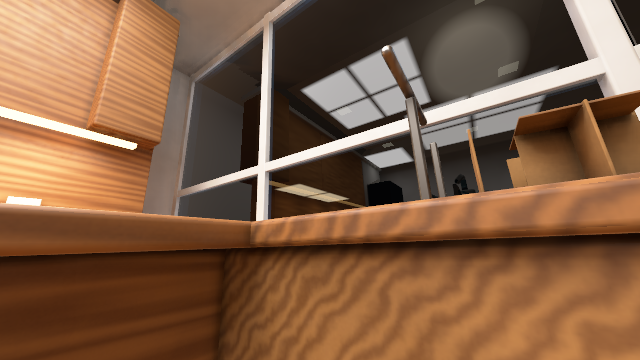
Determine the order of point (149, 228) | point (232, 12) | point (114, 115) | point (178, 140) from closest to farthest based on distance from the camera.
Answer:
point (149, 228)
point (114, 115)
point (232, 12)
point (178, 140)

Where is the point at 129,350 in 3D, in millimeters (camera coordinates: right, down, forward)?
(-316, 283, 383)

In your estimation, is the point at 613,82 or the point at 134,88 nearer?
the point at 613,82

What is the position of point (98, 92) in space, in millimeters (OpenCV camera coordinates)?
(-1243, -491, 1294)

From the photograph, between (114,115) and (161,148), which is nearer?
(114,115)

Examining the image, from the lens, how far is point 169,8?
183.3cm

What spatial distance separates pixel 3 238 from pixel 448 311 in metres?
0.47

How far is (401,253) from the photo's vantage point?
0.33 meters

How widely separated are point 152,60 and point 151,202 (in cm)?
119.0

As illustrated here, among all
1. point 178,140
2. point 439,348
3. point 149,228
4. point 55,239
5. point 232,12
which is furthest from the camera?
point 178,140

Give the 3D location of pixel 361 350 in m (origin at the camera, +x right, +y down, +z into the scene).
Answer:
(0.060, 0.247, 0.333)

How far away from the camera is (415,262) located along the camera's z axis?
31.7cm

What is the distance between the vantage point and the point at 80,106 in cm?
128.7

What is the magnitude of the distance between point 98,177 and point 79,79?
564mm

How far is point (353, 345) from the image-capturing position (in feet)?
1.12

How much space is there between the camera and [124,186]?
140.1 cm

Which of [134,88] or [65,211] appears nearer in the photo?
[65,211]

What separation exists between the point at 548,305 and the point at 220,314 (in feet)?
1.86

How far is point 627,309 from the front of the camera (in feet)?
0.69

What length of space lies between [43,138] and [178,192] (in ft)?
3.32

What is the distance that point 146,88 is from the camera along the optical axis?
4.743 ft

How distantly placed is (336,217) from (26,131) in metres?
1.68

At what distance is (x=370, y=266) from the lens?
1.151 feet
